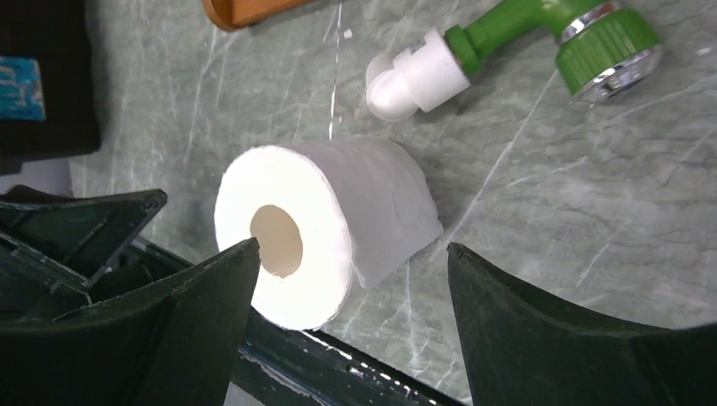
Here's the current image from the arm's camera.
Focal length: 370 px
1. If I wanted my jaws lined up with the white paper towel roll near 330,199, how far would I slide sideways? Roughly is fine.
0.01 m to the left or so.
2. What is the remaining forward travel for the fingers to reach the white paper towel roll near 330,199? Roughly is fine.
0.03 m along the approach axis.
